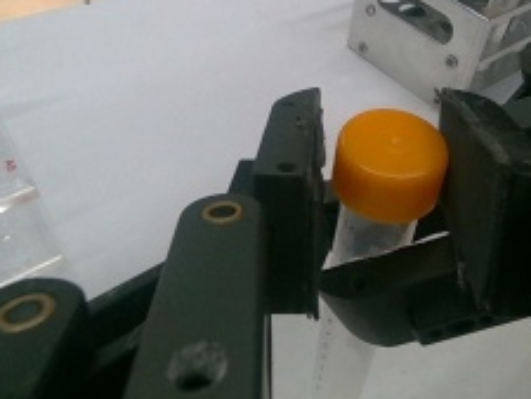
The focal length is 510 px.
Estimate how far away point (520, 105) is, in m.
0.119
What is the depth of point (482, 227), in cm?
7.6
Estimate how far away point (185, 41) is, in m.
0.363
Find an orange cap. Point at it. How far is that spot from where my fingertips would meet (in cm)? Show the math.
Where the fingertips would meet: pixel (373, 134), depth ≈ 11.2 cm
Orange cap: pixel (388, 173), depth ≈ 8.9 cm
Ahead = object depth - fingertip depth = 8.9 - 11.2 = -2.3 cm
Right of the fingertips ≈ 0.1 cm
Down from the fingertips ≈ 0.6 cm
Distance = √(ahead² + right² + down²) = √((-2.3)² + 0.1² + 0.6²) = 2.4 cm
